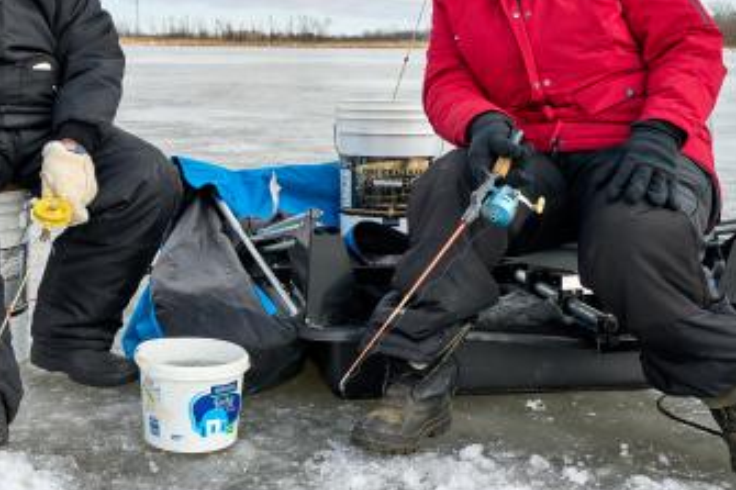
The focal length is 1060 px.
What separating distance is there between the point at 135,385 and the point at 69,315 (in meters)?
0.28

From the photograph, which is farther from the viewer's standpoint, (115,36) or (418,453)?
(115,36)

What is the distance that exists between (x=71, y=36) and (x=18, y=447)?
1.24m

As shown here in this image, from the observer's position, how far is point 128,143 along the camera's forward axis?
301cm

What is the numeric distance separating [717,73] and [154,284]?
5.23ft

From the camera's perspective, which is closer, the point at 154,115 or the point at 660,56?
the point at 660,56

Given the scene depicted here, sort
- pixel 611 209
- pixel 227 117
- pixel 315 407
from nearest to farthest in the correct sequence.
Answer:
pixel 611 209
pixel 315 407
pixel 227 117

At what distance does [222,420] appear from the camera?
2488mm

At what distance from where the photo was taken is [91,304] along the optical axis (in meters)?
3.01

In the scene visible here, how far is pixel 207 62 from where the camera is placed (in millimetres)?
32892

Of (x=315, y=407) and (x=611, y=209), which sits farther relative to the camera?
(x=315, y=407)

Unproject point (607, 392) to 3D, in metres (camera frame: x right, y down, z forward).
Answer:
(0.66, 0.41, 3.05)

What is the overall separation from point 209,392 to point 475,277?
0.70m

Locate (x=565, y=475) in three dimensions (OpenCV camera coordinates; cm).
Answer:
(44, 52, 246)

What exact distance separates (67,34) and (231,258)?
830mm

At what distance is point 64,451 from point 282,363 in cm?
69

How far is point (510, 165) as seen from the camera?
104 inches

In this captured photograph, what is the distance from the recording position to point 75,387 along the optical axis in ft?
9.73

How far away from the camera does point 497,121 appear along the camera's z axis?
2648mm

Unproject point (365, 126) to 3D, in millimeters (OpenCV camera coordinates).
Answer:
(-11, -378, 3356)

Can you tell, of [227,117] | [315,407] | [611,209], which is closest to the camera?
[611,209]

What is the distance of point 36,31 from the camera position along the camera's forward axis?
2.95 m

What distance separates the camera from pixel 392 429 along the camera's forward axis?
8.34 ft
